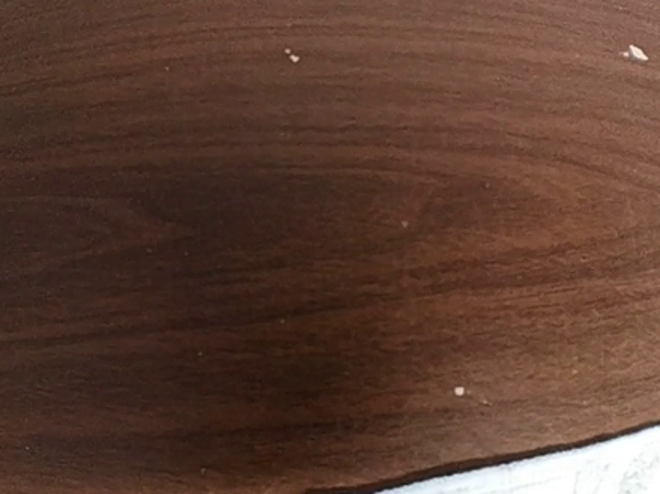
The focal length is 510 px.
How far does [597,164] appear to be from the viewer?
0.488 ft

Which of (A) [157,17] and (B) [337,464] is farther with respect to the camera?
(A) [157,17]

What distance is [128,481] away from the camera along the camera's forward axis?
0.124 metres

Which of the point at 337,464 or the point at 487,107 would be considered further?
the point at 487,107

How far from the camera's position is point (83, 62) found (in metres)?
0.145

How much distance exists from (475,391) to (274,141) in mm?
91

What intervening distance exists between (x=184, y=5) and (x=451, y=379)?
5.63 inches

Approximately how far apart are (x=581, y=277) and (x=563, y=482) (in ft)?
0.208

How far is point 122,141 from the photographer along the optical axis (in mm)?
141

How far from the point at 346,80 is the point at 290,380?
8.9 centimetres

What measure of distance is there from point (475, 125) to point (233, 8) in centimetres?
8.5

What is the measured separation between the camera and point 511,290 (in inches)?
5.50

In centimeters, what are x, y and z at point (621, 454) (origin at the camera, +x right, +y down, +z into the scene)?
(9.3, 6.4, 13.2)

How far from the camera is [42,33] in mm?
146

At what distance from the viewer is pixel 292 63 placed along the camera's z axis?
148 millimetres

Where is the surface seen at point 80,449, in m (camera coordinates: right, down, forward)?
(-0.072, 0.056, 0.125)

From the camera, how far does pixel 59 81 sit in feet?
0.470

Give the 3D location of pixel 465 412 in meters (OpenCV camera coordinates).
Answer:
(0.038, 0.046, 0.133)

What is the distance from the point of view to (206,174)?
0.460 feet

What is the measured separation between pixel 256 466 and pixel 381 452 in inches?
1.36
